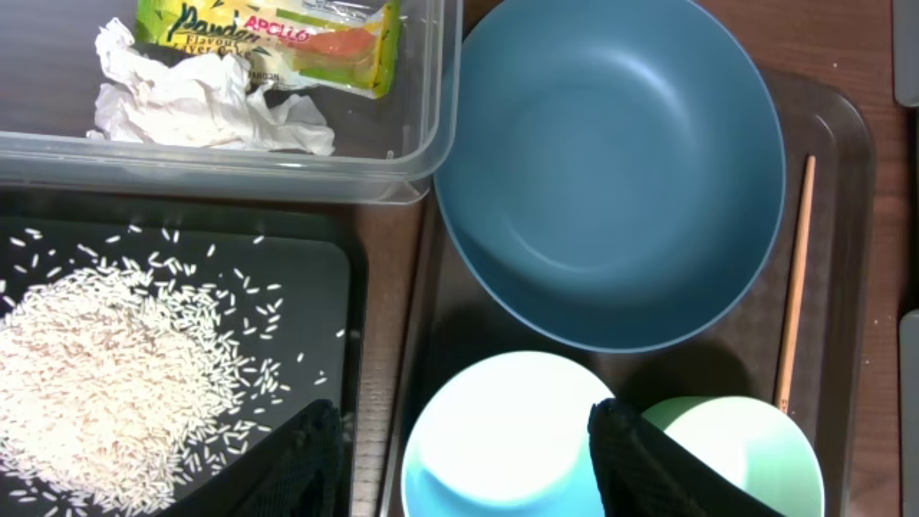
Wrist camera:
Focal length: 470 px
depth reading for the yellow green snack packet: 24.4 centimetres.
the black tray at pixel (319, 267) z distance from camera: 25.9 centimetres.
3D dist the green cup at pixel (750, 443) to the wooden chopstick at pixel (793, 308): 9.6 centimetres.
